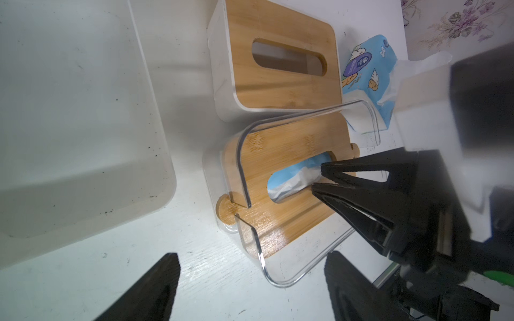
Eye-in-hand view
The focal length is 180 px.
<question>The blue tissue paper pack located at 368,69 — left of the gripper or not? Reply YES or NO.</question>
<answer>NO.</answer>
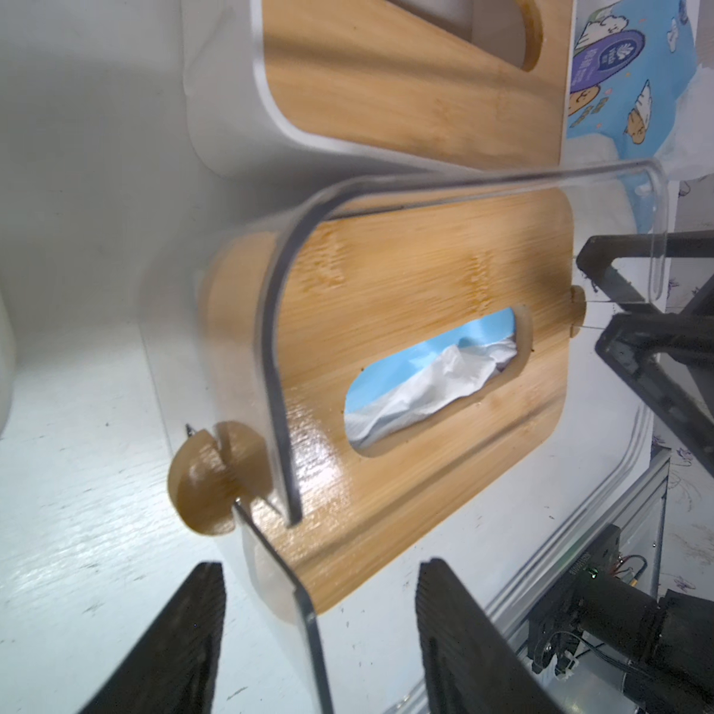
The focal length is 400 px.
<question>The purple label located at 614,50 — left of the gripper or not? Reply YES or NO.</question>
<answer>NO.</answer>
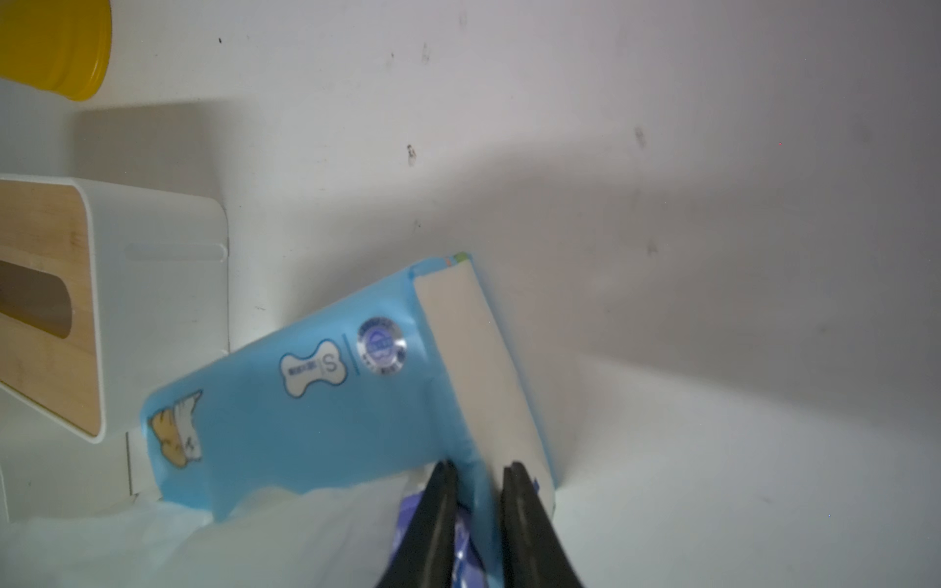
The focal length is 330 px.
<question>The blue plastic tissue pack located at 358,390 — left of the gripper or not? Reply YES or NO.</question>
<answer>YES.</answer>
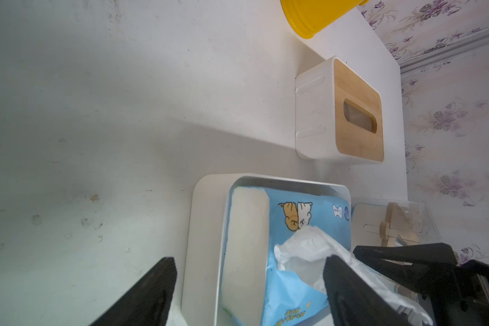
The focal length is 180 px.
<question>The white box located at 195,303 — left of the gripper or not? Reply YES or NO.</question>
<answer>YES.</answer>
